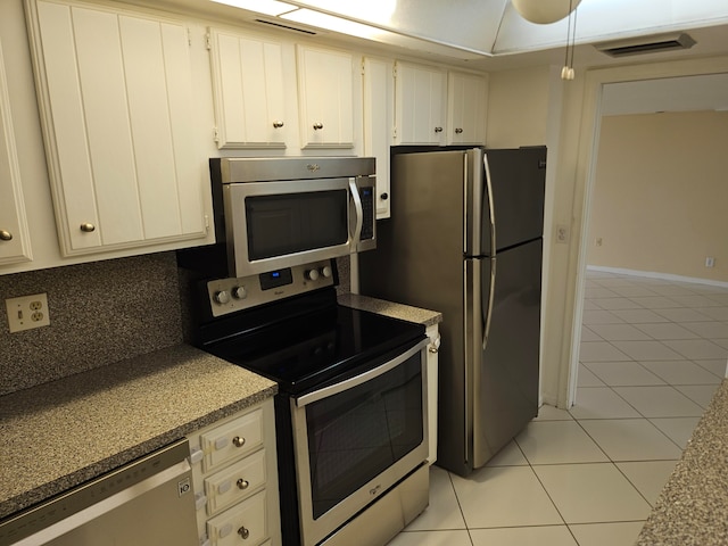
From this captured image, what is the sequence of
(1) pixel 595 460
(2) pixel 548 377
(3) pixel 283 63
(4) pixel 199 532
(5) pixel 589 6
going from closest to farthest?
(4) pixel 199 532 < (3) pixel 283 63 < (5) pixel 589 6 < (1) pixel 595 460 < (2) pixel 548 377

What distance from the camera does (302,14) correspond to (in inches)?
67.5

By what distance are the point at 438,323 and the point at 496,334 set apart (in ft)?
1.04

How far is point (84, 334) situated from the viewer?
5.77 ft

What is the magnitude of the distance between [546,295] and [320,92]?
1.99 meters

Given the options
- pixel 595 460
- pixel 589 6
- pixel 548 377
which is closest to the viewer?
pixel 589 6

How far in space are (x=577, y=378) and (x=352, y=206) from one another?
2.45m

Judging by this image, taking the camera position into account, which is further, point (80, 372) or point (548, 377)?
point (548, 377)

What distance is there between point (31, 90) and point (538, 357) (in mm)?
2678

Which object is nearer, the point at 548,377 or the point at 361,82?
the point at 361,82

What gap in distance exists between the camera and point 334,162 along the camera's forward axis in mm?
2033

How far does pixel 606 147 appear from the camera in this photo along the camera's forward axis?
682cm

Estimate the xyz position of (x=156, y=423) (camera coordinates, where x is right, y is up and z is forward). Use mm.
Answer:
(-576, -418, 1415)

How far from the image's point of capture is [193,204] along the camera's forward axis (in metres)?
1.68

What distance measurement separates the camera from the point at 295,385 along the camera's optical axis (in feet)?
5.50

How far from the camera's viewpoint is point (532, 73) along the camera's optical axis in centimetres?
289

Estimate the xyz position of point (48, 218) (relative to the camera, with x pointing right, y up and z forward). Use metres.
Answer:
(-0.85, 0.15, 1.37)

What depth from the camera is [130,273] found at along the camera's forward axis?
6.10 feet

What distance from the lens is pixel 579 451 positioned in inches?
113

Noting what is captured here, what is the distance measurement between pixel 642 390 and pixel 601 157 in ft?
14.0

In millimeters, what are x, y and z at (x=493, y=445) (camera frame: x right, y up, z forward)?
(675, -901, 2668)

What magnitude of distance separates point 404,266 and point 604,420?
171 centimetres

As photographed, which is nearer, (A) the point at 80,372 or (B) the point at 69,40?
(B) the point at 69,40
